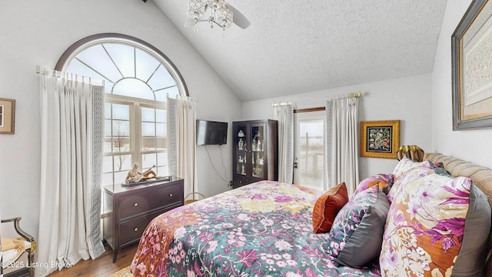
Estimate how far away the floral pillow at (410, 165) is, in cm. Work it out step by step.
Opposite edges: (392, 174), (427, 160)
Real span ~ 28.8 cm
Span in pixels = sqrt((427 - 392)**2 + (174 - 160)**2) = 38 px
Focal length ~ 190 px
Distance from the camera = focal length * real span / span in pixels = 190 * 28.8 / 38 = 144.0 cm
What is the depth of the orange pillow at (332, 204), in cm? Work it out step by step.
Opposite edges: (345, 182), (314, 232)
Real span ~ 42.0 cm
Span in pixels = sqrt((345 - 314)**2 + (232 - 182)**2) = 59 px
Distance from the camera = focal length * real span / span in pixels = 190 * 42.0 / 59 = 135.3 cm
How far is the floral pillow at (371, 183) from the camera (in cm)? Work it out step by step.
Opposite edges: (358, 183), (393, 183)
Real span ~ 26.8 cm
Span in pixels = 393 - 358 = 35 px
Distance from the camera = focal length * real span / span in pixels = 190 * 26.8 / 35 = 145.5 cm
